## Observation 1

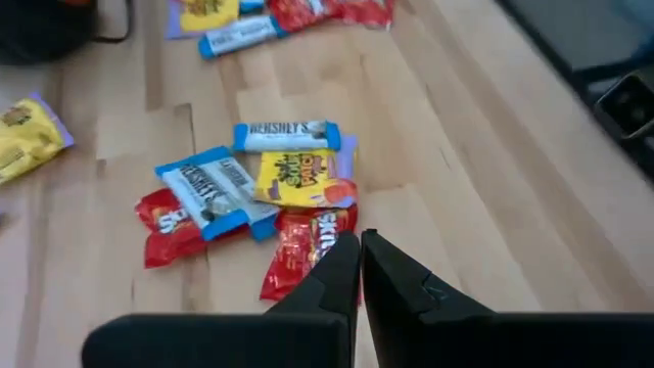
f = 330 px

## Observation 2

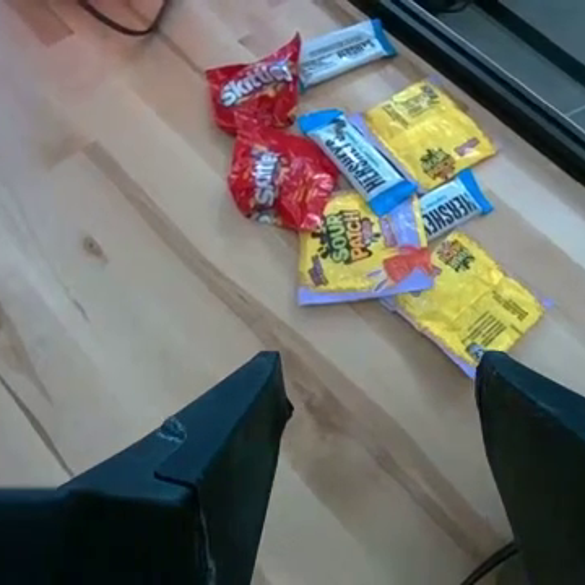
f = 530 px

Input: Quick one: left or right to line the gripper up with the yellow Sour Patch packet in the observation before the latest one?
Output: Left.
